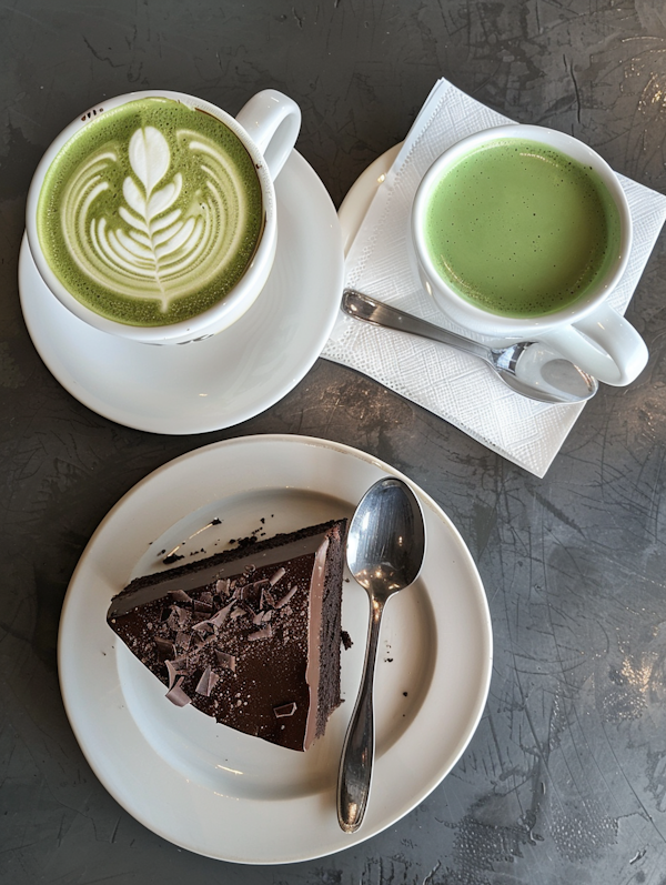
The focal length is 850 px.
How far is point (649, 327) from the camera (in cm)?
40.8
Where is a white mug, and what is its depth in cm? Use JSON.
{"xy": [268, 158], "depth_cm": 34.1}
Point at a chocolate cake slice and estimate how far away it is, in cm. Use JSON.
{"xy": [246, 633], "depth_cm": 36.4}
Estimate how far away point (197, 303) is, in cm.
32.1
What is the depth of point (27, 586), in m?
0.406
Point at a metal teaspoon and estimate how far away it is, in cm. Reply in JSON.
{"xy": [381, 576], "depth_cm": 38.6}
